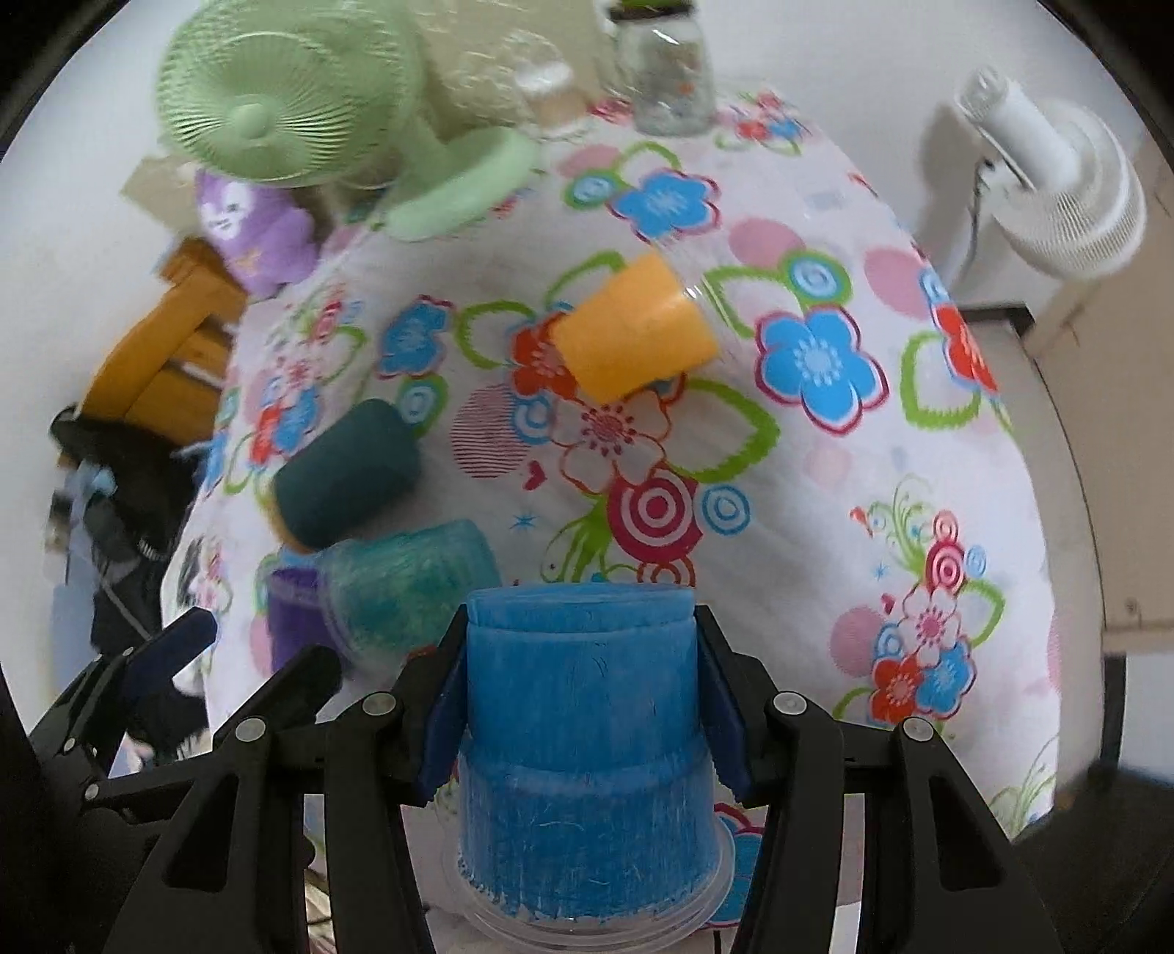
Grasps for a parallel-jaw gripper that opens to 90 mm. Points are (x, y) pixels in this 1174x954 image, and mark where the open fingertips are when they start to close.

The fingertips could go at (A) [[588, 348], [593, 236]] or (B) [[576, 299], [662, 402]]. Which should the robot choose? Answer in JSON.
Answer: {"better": "B", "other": "finger_hits_object"}

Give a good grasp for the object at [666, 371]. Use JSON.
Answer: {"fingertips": [[604, 277], [683, 391]]}

